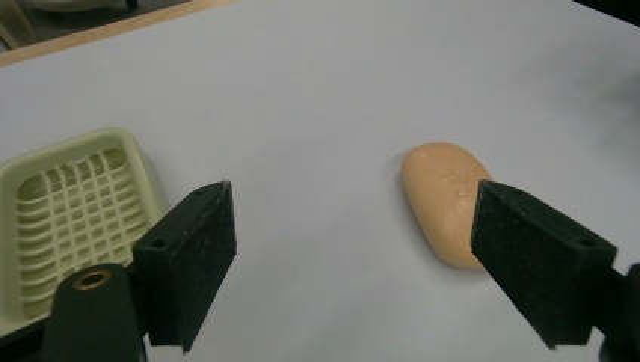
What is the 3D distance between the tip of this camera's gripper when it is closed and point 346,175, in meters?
0.125

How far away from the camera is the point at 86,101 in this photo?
0.933 ft

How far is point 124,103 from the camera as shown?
0.284 m

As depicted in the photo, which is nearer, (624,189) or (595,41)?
(624,189)

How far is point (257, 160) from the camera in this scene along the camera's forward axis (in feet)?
0.808

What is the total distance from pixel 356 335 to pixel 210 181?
141 mm

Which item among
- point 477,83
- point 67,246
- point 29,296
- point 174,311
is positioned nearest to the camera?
point 174,311

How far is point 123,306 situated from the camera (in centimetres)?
5.5

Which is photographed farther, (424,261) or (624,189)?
(624,189)

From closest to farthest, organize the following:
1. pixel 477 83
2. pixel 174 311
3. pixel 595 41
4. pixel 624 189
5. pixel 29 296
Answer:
pixel 174 311 → pixel 29 296 → pixel 624 189 → pixel 477 83 → pixel 595 41

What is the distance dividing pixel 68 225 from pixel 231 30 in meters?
0.254

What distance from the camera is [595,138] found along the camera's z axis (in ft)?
0.855

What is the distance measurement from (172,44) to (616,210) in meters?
0.408

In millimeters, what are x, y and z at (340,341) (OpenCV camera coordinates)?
(11, 84, 172)

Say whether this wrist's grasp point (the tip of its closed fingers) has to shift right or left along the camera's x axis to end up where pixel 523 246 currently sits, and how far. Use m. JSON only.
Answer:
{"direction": "right", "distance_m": 0.039}

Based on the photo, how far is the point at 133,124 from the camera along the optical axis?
268mm

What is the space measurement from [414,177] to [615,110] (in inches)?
8.25

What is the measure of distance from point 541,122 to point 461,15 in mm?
179

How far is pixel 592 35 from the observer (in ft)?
1.158

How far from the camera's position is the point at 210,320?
17.9 centimetres

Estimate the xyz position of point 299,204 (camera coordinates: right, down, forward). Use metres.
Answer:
(-0.014, 0.016, 0.223)

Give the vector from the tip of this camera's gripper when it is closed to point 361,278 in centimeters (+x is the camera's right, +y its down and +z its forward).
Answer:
(1.5, 5.0, 7.9)

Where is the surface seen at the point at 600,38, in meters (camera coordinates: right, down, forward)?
(0.300, -0.153, 0.349)

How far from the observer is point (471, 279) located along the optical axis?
19.1 cm

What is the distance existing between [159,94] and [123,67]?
63mm

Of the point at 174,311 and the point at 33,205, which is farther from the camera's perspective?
the point at 33,205

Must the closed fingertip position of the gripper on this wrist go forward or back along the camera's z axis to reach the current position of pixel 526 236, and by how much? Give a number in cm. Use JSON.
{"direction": "back", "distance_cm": 3.7}
